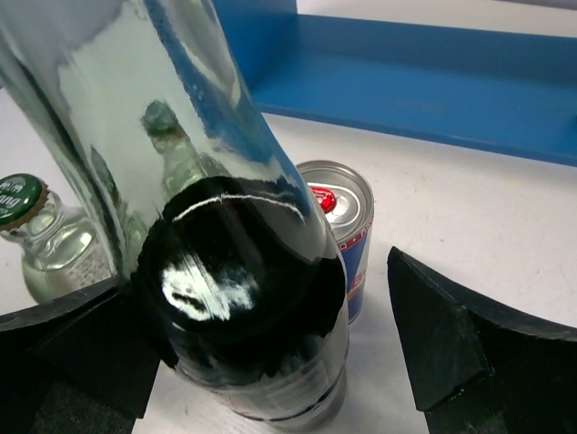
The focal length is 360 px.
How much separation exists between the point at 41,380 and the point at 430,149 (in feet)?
1.165

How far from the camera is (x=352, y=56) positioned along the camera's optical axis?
44.1 cm

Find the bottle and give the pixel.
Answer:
(242, 299)

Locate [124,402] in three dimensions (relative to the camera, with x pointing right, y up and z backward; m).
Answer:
(-0.047, -0.053, -0.102)

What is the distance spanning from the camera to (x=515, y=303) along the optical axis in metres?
0.258

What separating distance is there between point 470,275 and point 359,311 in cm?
9.5

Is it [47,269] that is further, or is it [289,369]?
[47,269]

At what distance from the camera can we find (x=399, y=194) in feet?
1.069

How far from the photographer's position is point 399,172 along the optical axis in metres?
0.341

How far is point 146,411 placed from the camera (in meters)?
0.251

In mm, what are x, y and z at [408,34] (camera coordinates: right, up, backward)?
(155, 237, -456)

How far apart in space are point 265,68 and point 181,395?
0.367 m

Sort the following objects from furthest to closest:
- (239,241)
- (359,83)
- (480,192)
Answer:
(359,83), (480,192), (239,241)

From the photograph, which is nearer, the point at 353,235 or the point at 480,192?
the point at 353,235

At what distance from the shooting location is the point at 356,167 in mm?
352

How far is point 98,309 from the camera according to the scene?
8.9cm

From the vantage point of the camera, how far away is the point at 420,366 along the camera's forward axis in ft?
0.356

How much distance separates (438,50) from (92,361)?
475mm
